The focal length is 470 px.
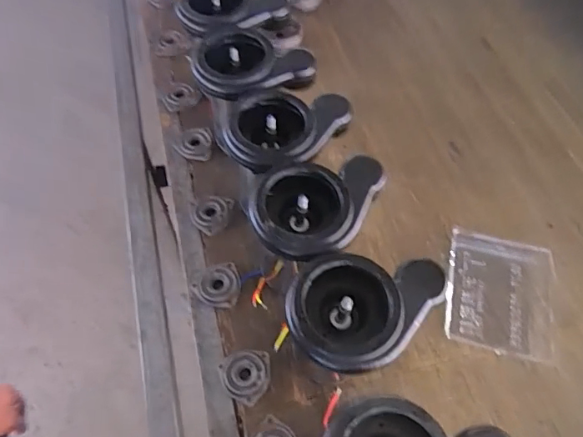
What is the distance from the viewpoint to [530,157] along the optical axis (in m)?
0.831

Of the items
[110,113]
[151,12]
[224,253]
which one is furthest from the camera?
[110,113]

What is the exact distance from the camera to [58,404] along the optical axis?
4.570 ft

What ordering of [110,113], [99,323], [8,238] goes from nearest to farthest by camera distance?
[99,323]
[8,238]
[110,113]

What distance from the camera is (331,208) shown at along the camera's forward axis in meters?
0.589

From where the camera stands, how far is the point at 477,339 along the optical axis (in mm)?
660

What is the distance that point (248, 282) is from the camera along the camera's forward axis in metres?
0.686

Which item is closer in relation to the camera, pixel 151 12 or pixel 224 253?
pixel 224 253

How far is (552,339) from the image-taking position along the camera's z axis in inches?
25.58

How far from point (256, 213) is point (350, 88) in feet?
1.748

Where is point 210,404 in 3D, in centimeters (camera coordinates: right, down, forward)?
(-10.2, 23.6, 59.7)

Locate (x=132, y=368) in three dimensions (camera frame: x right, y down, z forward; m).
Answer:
(-0.505, 0.474, 1.492)

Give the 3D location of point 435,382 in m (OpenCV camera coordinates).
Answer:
(0.184, 0.209, 0.609)

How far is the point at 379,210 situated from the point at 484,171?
0.637 feet

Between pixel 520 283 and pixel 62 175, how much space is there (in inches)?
67.89

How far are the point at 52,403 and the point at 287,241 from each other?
1.233m

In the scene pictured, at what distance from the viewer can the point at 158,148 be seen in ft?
5.022

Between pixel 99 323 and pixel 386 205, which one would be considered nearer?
pixel 386 205

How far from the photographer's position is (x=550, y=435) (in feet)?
1.967

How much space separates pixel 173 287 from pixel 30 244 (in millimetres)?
677

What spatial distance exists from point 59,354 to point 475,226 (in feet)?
4.353

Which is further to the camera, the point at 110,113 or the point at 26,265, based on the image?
the point at 110,113

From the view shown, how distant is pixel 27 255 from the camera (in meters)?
1.697
